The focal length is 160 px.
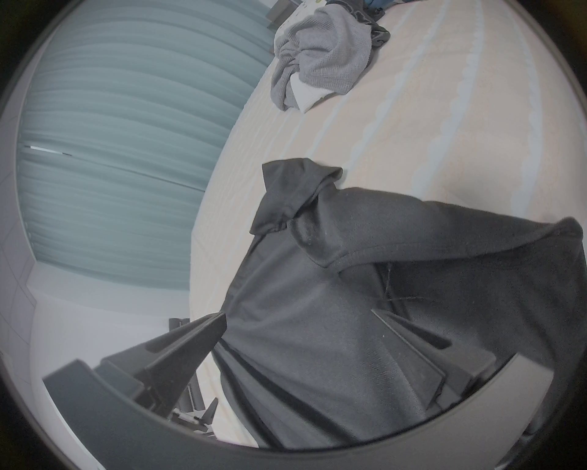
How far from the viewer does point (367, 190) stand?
0.448 feet

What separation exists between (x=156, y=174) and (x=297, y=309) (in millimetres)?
1571

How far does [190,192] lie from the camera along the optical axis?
50.42 inches

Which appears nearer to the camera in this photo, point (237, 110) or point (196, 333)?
point (196, 333)

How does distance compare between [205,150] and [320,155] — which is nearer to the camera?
[320,155]

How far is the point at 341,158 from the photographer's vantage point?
17.0 centimetres

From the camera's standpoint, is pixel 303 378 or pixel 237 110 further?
pixel 237 110

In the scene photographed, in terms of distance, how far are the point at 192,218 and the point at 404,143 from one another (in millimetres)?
1750

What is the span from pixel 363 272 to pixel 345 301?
32mm

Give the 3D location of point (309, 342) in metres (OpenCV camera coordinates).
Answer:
(0.017, 0.114, 0.149)

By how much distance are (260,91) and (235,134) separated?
24.9 cm

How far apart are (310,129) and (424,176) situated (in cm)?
19.1

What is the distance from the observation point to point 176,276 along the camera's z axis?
6.019 ft

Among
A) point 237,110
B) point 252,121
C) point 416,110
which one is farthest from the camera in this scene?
point 237,110

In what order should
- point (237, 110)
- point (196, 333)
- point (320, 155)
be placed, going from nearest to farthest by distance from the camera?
point (196, 333), point (320, 155), point (237, 110)

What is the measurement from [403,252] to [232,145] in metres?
0.829

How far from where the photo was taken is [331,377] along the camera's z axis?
0.119 meters

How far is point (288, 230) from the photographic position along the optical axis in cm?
20.8

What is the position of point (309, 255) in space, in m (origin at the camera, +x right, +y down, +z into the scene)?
(0.018, 0.022, 0.170)

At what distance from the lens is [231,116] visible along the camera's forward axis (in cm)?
103.3

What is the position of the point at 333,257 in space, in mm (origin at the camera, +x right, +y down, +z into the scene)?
(38, 21, 146)

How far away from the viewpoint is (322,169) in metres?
0.160

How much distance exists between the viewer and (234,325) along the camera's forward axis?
283mm
